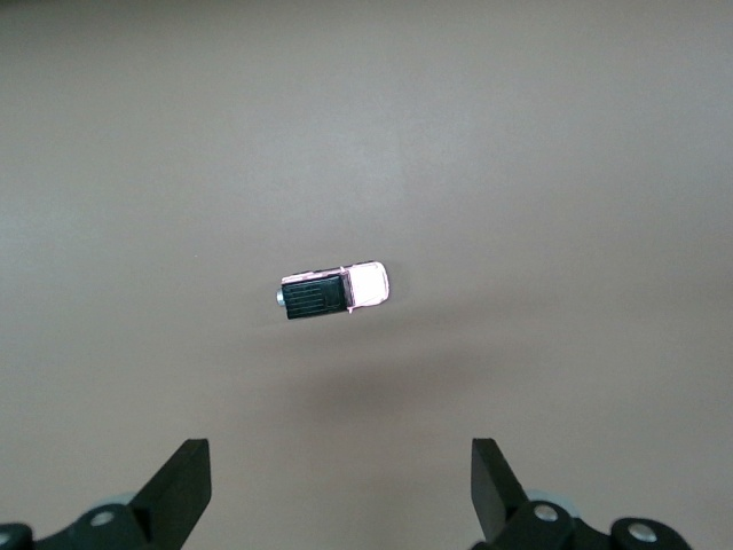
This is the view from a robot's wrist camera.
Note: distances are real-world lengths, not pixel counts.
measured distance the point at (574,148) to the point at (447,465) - 42.7 cm
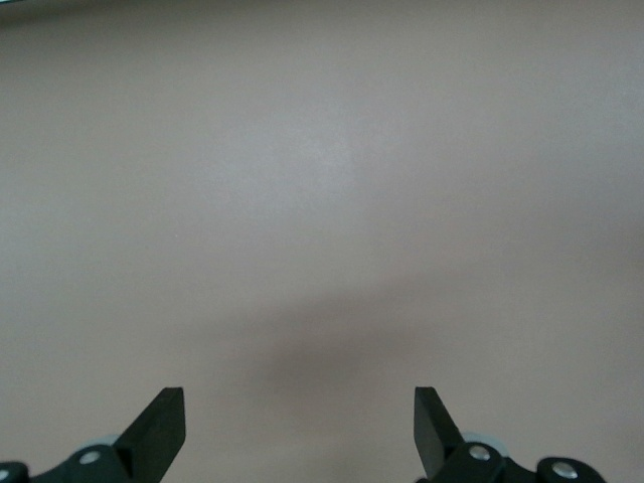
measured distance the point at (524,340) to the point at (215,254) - 47.9 cm
